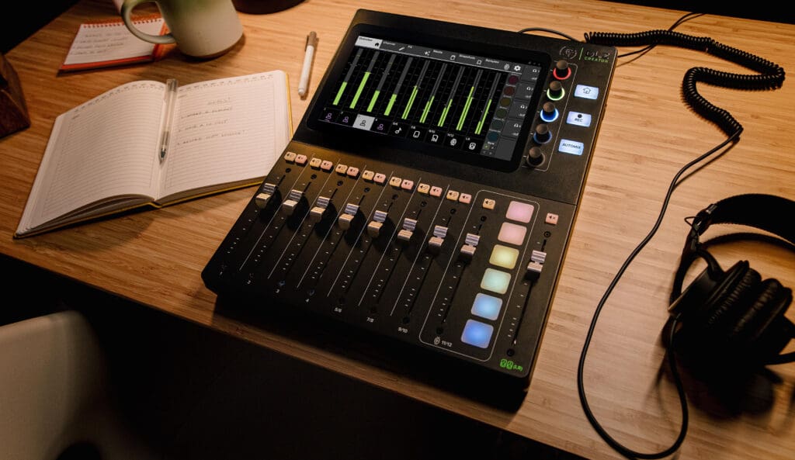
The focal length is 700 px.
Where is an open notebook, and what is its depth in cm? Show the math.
Position in the image: (133, 142)
Opposite edges: (31, 190), (289, 106)
Size in the image = sqrt((289 - 31)^2 + (190 - 106)^2) = 271 px
Physical size: about 26.4 cm
Depth = focal length * physical size / size in the image = 700 * 26.4 / 271 = 68.2 cm
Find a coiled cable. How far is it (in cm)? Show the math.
Position in the image: (704, 74)
Opposite edges: (588, 32), (779, 87)
Size in the image = sqrt((779 - 588)^2 + (87 - 32)^2) = 199 px
Physical size: about 18.2 cm
Depth = focal length * physical size / size in the image = 700 * 18.2 / 199 = 64.0 cm
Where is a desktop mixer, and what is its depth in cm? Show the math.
Position in the image: (428, 191)
Opposite edges: (253, 308), (596, 44)
Size in the image = sqrt((596 - 253)^2 + (308 - 44)^2) = 433 px
Physical size: about 36.4 cm
Depth = focal length * physical size / size in the image = 700 * 36.4 / 433 = 58.8 cm
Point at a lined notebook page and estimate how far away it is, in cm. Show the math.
Position in the image: (102, 151)
Opposite edges: (29, 223), (164, 88)
Size in the image = sqrt((164 - 29)^2 + (223 - 88)^2) = 191 px
Physical size: about 18.8 cm
Depth = focal length * physical size / size in the image = 700 * 18.8 / 191 = 68.9 cm
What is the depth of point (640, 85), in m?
0.660
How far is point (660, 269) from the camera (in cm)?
55.2
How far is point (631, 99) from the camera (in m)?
0.651
